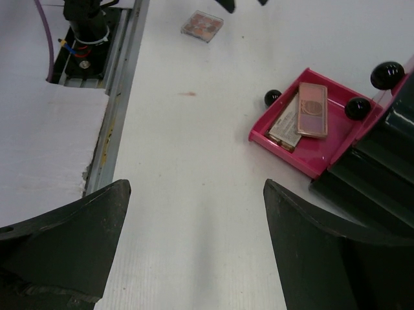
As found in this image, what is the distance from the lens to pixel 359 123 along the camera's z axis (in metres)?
0.324

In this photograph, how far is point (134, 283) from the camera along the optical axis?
31.1 centimetres

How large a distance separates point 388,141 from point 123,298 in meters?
0.332

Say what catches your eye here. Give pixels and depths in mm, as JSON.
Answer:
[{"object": "flat rectangular palette", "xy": [312, 109], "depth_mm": 402}]

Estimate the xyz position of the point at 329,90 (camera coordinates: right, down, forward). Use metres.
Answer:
(0.208, -0.116, 0.427)

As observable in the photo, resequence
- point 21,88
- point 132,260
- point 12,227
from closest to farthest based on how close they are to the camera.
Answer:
point 12,227, point 132,260, point 21,88

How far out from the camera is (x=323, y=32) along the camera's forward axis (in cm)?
53.4

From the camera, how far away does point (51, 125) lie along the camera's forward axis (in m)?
0.410

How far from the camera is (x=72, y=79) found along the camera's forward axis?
0.461 metres

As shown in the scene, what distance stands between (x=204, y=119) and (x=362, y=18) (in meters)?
0.450

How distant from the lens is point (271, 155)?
0.397m

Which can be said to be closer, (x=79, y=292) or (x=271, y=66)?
(x=79, y=292)

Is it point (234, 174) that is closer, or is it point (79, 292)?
point (79, 292)

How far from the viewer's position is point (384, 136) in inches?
8.90

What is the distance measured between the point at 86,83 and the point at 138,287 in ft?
1.173

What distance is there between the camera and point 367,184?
277 mm

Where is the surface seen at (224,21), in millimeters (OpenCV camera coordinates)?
(36, -297, 543)

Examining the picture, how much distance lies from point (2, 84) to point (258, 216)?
499 mm
